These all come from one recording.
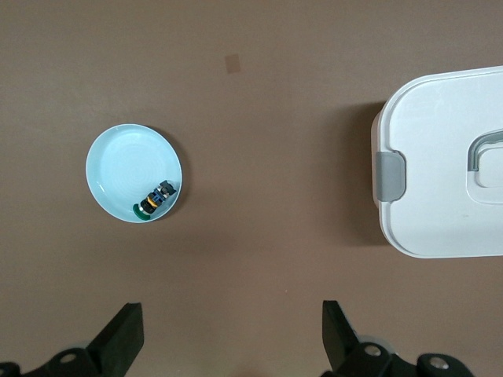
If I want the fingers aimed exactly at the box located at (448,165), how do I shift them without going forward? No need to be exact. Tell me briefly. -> 0.25 metres to the right and 0.08 metres up.
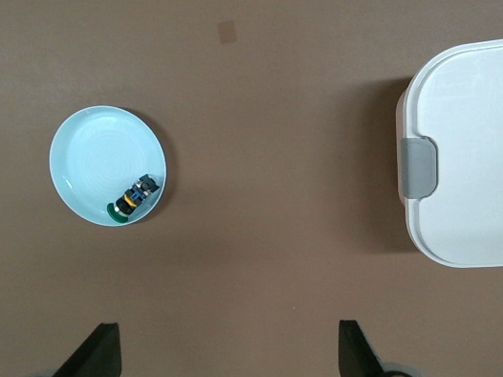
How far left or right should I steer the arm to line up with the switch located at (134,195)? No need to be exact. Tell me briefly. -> 0.17 metres to the left to line up with the switch located at (134,195).
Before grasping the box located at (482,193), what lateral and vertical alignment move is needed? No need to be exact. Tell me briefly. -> Roughly 0.25 metres to the right and 0.04 metres up.
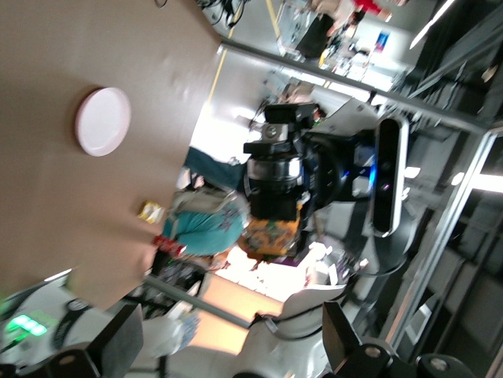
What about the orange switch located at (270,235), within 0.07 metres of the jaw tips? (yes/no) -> No.
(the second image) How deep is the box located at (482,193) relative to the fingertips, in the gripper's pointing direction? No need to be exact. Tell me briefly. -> Roughly 0.23 metres.
